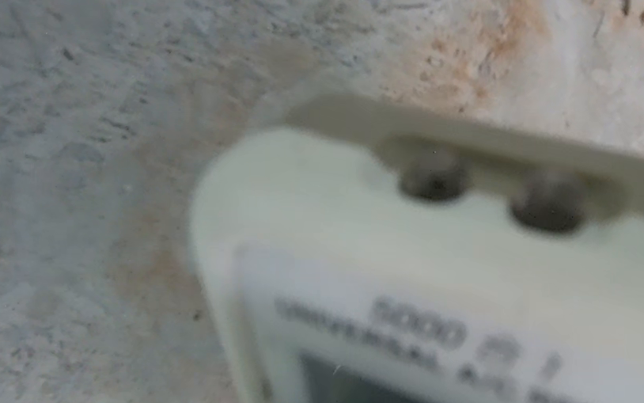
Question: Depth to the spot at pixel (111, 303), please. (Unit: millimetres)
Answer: 111 mm

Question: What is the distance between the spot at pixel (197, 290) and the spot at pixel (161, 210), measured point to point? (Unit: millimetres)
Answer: 15 mm

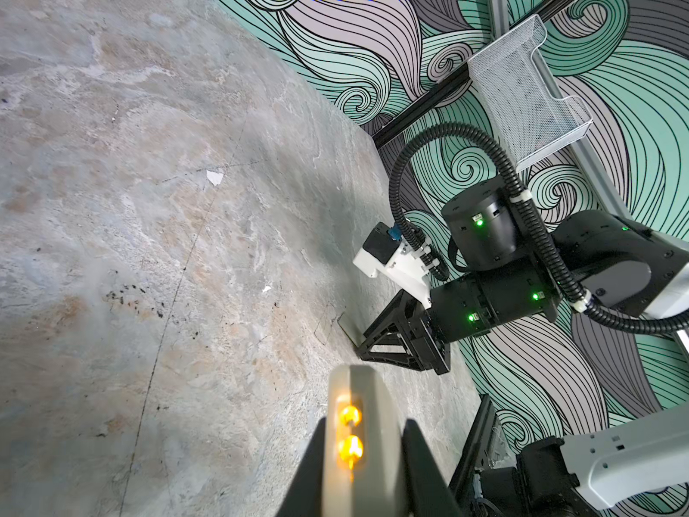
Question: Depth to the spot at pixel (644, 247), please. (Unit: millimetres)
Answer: 198 mm

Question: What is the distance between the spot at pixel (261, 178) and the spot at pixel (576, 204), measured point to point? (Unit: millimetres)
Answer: 682 mm

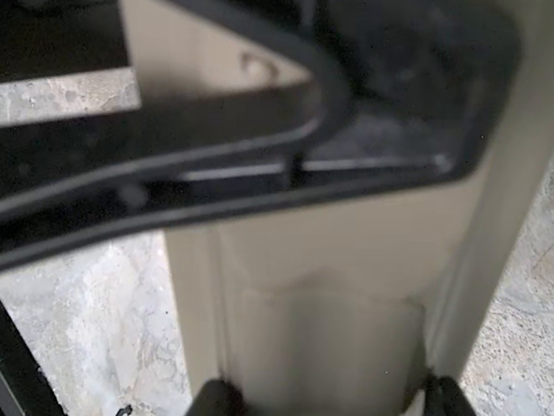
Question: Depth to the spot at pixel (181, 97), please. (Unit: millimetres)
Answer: 55 mm

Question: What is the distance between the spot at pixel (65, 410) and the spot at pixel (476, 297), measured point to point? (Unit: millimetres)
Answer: 227 mm

